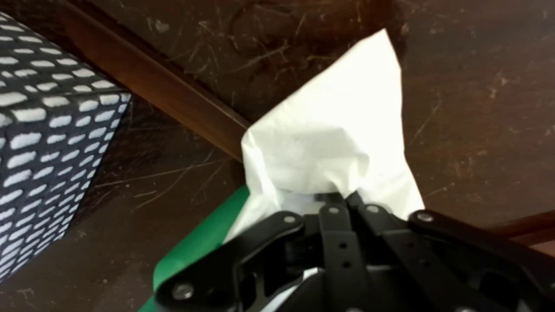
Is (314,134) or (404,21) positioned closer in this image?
(314,134)

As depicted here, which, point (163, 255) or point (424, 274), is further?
point (163, 255)

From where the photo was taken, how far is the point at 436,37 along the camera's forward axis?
0.16 metres

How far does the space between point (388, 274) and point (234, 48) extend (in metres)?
0.13

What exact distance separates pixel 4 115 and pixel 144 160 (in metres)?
0.09

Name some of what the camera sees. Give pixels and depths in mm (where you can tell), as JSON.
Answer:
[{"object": "patterned tissue box", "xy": [57, 143], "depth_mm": 131}, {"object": "coat hanger", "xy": [160, 82]}]

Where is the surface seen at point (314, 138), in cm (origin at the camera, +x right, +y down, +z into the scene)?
(1.5, -0.8, 13.6)

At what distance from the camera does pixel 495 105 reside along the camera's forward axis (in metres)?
0.17

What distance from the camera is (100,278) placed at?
213 millimetres

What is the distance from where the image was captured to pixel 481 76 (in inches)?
6.43

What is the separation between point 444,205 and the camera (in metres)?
0.19

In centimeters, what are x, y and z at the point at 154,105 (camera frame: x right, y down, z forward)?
(-6.9, -2.9, 17.5)

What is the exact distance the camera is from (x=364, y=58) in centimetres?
13.5

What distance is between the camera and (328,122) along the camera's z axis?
13.3cm

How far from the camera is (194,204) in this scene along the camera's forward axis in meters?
0.19

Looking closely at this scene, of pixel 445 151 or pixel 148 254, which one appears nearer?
pixel 445 151

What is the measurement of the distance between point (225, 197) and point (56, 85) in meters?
0.10

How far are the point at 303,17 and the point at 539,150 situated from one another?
5.73 inches
